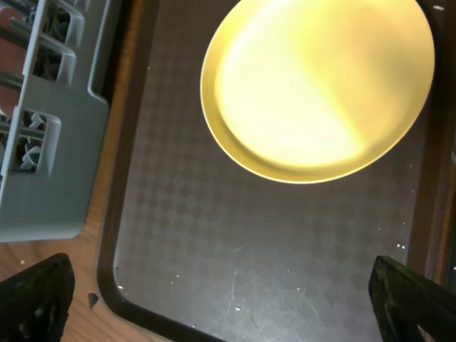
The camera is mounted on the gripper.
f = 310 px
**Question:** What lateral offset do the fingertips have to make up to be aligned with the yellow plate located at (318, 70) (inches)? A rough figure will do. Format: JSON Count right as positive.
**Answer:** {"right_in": 3}

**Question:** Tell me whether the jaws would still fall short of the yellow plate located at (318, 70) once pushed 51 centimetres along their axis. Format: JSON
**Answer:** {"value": false}

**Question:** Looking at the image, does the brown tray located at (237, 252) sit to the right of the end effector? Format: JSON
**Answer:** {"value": true}

